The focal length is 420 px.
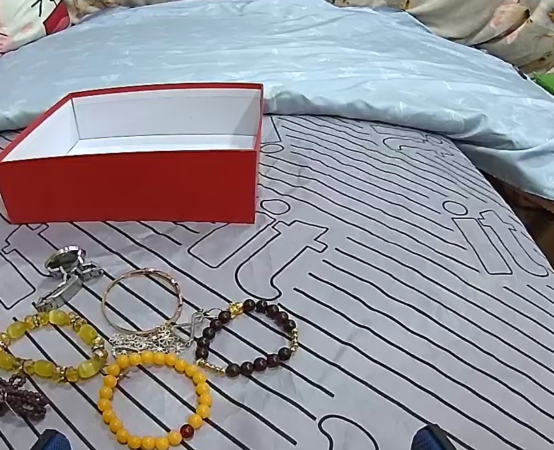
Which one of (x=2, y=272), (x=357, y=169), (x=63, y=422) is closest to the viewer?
(x=63, y=422)

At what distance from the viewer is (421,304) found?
0.28m

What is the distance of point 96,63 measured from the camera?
0.65 meters

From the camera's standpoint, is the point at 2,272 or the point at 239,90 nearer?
the point at 2,272

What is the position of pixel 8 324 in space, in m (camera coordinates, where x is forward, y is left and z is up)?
(0.245, 0.187, -0.061)

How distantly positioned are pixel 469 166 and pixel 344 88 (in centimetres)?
19.8

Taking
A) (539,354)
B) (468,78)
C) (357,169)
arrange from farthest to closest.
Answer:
1. (468,78)
2. (357,169)
3. (539,354)

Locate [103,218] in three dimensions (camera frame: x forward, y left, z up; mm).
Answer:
(338, 145, 10)

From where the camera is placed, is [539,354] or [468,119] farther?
[468,119]

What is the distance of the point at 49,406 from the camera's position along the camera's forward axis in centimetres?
20.1

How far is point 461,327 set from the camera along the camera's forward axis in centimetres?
26.8

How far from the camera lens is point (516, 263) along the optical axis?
33.0cm

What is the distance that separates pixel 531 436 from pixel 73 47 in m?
0.97

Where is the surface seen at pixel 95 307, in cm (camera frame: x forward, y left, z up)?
(26.4, 12.3, -5.3)

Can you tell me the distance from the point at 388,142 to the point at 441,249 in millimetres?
203

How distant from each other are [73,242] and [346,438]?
25.5 cm

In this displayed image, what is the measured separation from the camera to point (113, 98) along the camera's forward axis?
45.4 centimetres

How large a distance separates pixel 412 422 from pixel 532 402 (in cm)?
9.2

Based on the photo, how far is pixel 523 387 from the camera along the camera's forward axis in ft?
0.75

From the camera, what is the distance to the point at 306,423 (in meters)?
0.21

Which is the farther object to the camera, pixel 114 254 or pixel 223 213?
pixel 223 213

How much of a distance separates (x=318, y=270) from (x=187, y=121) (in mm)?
263

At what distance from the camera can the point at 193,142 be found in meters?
0.47
